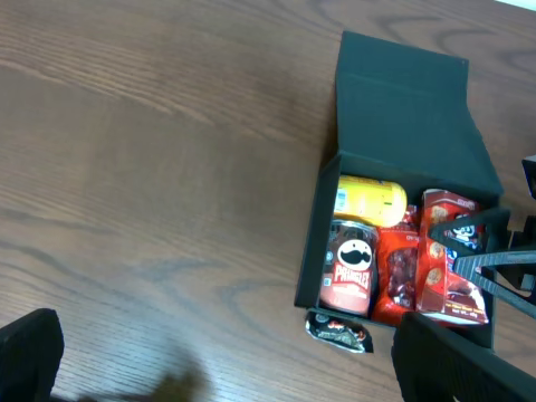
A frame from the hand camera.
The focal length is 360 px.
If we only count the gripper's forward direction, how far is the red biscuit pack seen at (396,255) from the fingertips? 303 millimetres.
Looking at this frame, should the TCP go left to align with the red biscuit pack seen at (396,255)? No.
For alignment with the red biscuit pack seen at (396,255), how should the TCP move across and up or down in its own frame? 214 millimetres right; 185 millimetres down.
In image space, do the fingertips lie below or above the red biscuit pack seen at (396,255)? Below.
